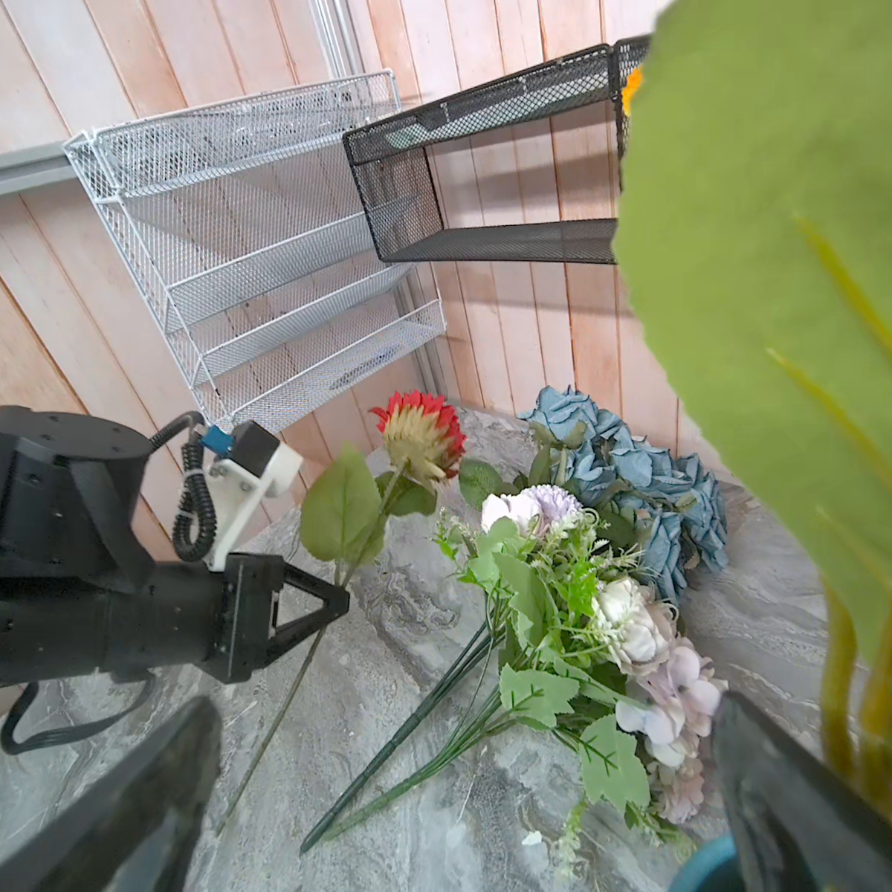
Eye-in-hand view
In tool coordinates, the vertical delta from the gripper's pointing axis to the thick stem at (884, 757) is 0.5cm down.
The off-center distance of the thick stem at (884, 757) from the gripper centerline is 8.1cm right.
